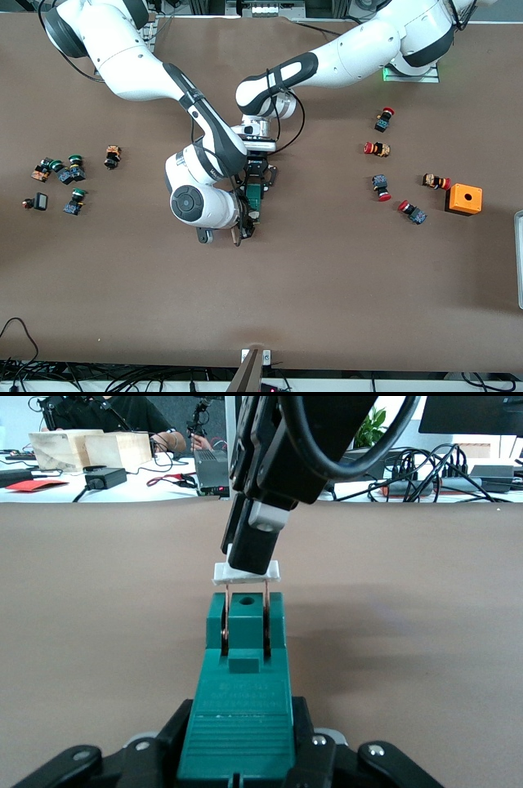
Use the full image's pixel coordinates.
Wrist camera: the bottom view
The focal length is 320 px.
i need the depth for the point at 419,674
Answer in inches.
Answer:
Somewhere near 7.7 inches.
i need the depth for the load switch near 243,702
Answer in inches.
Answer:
Somewhere near 5.3 inches.
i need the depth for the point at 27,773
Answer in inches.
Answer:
Somewhere near 5.5 inches.
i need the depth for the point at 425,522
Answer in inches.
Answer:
Somewhere near 18.2 inches.
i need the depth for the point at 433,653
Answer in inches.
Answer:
Somewhere near 8.3 inches.
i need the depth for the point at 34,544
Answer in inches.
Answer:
Somewhere near 15.2 inches.
